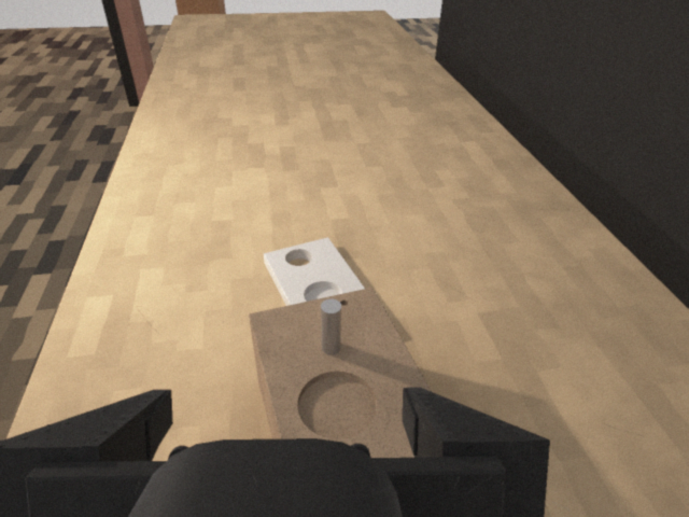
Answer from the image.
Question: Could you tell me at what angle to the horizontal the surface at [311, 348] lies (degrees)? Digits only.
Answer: 0

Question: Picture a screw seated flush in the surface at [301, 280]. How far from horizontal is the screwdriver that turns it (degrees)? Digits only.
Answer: 90

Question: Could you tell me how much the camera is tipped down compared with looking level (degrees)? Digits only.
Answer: 38

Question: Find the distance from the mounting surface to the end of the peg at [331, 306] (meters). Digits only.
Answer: 0.04

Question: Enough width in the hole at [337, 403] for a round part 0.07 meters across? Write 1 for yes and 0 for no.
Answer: 0

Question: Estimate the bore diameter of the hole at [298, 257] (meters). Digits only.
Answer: 0.03

